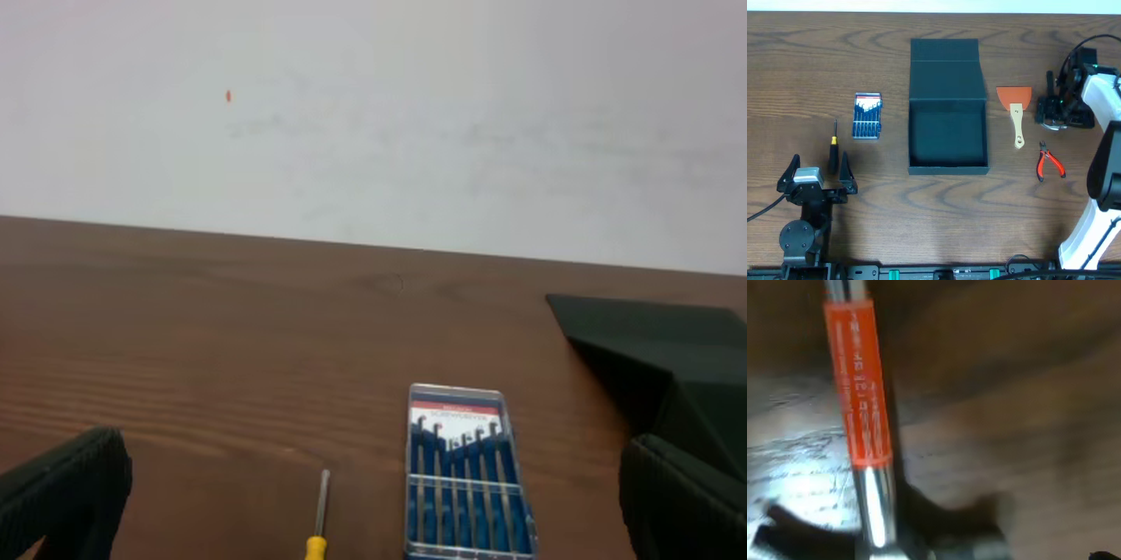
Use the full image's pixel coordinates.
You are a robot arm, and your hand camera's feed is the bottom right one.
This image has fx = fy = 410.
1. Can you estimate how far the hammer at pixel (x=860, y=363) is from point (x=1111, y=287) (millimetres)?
approx 58 millimetres
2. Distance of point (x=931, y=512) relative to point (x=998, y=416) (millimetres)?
The distance is about 32 millimetres.
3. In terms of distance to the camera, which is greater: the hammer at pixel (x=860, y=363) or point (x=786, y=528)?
I'd go with point (x=786, y=528).
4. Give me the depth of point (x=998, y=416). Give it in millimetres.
103 millimetres, roughly.
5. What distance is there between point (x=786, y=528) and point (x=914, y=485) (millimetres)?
Roughly 37 millimetres.
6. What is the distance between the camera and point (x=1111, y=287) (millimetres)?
Close to 96 millimetres.
